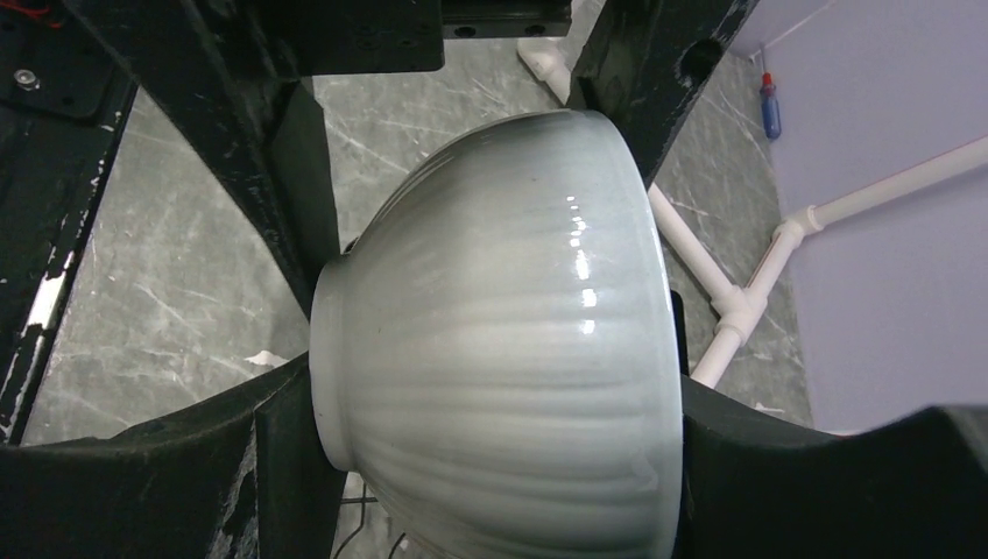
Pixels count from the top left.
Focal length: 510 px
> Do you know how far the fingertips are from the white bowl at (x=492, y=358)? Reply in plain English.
From the end effector fingertips to the white bowl at (x=492, y=358) it is 0.072m.
